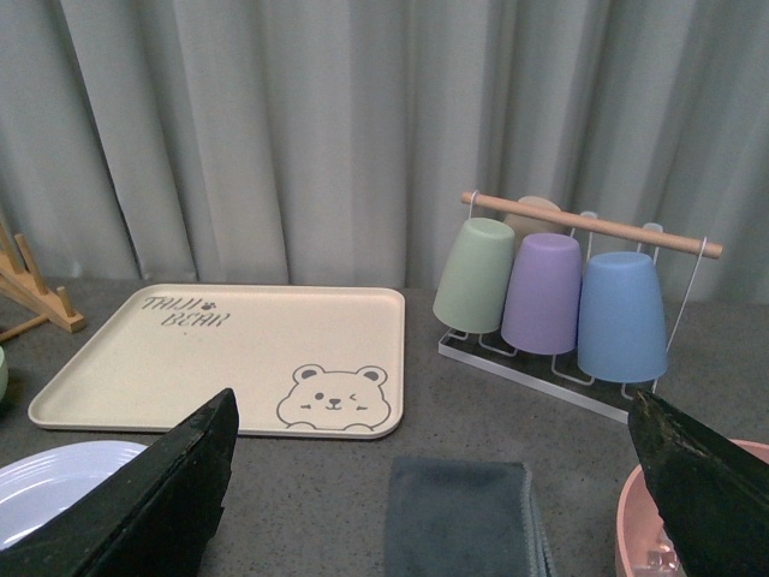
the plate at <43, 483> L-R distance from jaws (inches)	left by 11.3
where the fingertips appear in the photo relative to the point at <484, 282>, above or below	below
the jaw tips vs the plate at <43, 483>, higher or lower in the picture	higher
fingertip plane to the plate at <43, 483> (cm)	18.0
